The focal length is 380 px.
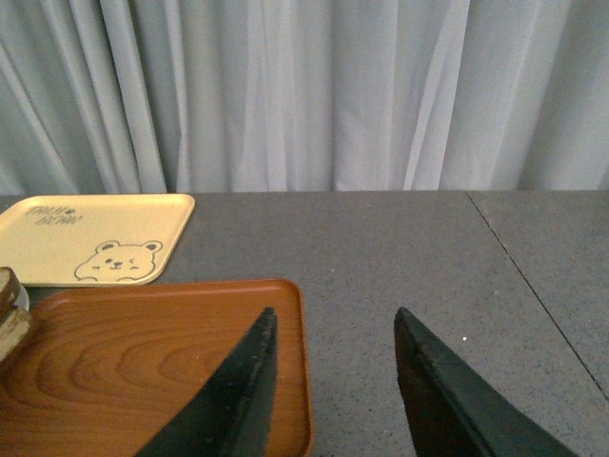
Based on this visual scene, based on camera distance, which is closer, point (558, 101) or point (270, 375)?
point (270, 375)

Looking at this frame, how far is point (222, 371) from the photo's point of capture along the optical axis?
2.91 inches

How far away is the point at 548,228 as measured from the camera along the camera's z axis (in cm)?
57.6

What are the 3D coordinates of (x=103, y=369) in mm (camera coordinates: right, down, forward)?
(-199, 135, 372)

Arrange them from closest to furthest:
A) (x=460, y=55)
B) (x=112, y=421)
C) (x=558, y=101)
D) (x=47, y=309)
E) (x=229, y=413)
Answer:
1. (x=229, y=413)
2. (x=112, y=421)
3. (x=47, y=309)
4. (x=460, y=55)
5. (x=558, y=101)

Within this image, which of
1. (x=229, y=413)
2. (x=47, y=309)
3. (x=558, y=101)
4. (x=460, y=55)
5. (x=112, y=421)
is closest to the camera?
(x=229, y=413)

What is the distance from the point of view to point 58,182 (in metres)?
0.68

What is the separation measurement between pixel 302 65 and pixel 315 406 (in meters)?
0.47

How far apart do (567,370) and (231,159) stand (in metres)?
0.54

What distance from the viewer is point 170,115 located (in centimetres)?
61.6

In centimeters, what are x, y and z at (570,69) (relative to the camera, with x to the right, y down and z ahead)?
(40.3, -24.9, 57.0)

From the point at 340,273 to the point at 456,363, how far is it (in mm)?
417

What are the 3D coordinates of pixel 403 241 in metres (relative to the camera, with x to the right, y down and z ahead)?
(0.143, 0.012, 0.549)

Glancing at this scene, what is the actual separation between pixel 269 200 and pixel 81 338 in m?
0.35

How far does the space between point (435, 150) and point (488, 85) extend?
0.394 feet

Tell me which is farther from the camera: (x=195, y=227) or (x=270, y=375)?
(x=195, y=227)

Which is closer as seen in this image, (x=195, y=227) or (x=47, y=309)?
(x=47, y=309)

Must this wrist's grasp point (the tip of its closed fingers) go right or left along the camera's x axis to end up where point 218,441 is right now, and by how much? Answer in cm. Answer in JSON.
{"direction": "left", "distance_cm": 2.1}

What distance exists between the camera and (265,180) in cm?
67.1

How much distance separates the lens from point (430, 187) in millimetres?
665

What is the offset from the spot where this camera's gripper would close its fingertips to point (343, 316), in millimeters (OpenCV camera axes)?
(35, 72, 327)

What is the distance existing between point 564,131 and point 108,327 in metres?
0.72

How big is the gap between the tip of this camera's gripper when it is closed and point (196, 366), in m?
0.32

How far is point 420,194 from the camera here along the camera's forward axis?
663 millimetres

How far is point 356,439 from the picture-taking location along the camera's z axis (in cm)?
31.4

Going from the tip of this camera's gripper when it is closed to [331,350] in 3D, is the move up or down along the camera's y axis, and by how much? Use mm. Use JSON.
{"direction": "down", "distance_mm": 98}

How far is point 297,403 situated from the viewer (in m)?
0.34
